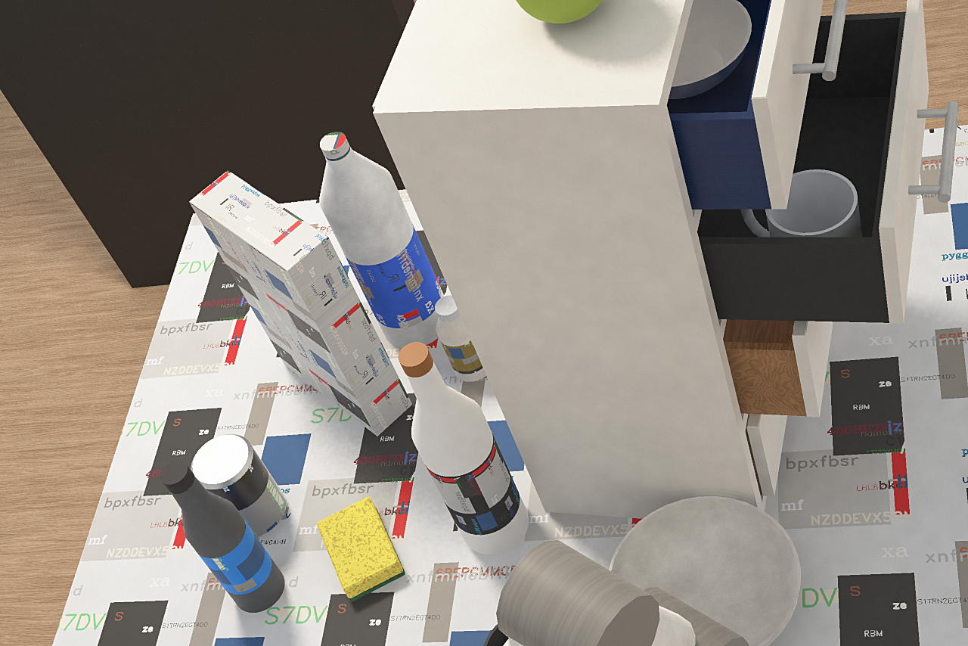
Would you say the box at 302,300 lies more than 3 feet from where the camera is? Yes.
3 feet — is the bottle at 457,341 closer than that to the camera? No.
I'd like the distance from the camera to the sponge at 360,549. 5.4 feet.
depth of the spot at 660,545 5.1 feet.
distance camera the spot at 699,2 4.5 feet.
